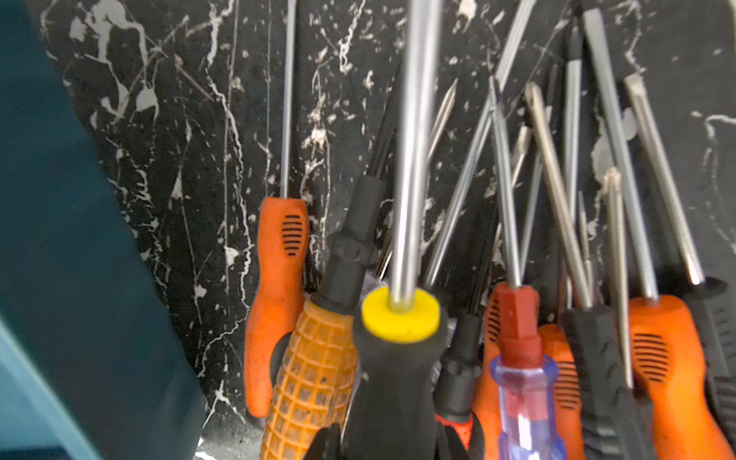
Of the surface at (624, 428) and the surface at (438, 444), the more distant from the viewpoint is the surface at (624, 428).
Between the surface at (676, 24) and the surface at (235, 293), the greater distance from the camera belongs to the surface at (235, 293).
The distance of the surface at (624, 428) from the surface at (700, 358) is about 38mm.
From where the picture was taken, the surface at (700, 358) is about 111mm away.
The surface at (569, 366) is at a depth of 116mm.
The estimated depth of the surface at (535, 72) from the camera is 122mm.
